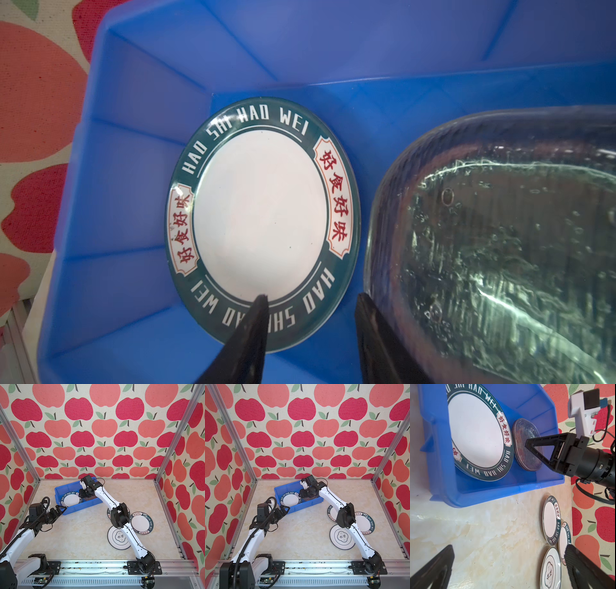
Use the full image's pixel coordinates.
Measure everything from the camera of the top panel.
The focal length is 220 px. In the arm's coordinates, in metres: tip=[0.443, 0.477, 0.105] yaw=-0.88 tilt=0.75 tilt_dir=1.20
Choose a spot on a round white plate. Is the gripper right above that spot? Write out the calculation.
Round white plate: at (260, 216)
Spot straight below the gripper: (341, 277)
Error right in the picture ~ -0.072 m
Error up in the picture ~ 0.038 m
Picture right, in the arm's axes = (cos(yaw), sin(yaw)) = (cos(-0.88), sin(-0.88)) = (0.637, -0.771)
Picture up, in the arm's axes = (-sin(yaw), cos(yaw)) = (0.771, 0.637)
Move = error right * picture right + error up * picture up = -0.072 * (0.637, -0.771) + 0.038 * (0.771, 0.637) = (-0.017, 0.080) m
New position = tip + move = (0.443, 0.477) + (-0.017, 0.080) = (0.426, 0.557) m
Length of the move = sqrt((-0.017)**2 + 0.080**2) = 0.082 m
Lined up (within 0.02 m)? 0.082 >= 0.02, so no
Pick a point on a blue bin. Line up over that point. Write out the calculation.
Blue bin: at (116, 199)
Spot straight below the gripper: (341, 277)
Error right in the picture ~ -0.170 m
Error up in the picture ~ 0.051 m
Picture right, in the arm's axes = (cos(yaw), sin(yaw)) = (cos(-0.88), sin(-0.88)) = (0.637, -0.771)
Picture up, in the arm's axes = (-sin(yaw), cos(yaw)) = (0.771, 0.637)
Move = error right * picture right + error up * picture up = -0.170 * (0.637, -0.771) + 0.051 * (0.771, 0.637) = (-0.069, 0.164) m
New position = tip + move = (0.443, 0.477) + (-0.069, 0.164) = (0.374, 0.641) m
Length of the move = sqrt((-0.069)**2 + 0.164**2) = 0.178 m
Lined up to begin with (within 0.02 m)? 0.178 >= 0.02, so no
